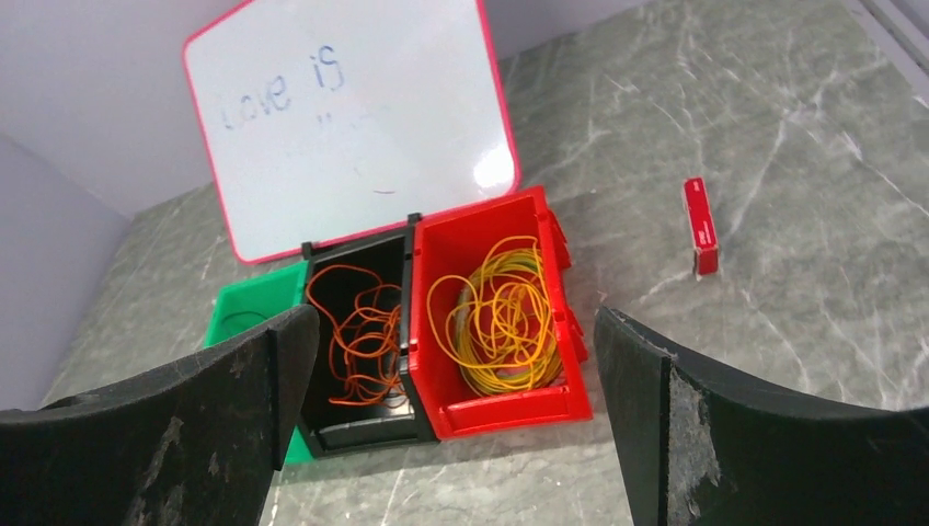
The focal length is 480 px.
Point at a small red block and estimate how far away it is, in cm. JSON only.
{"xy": [699, 225], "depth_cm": 35.7}
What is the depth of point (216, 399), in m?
0.092
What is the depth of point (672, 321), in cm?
36.7
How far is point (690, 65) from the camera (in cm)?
49.5
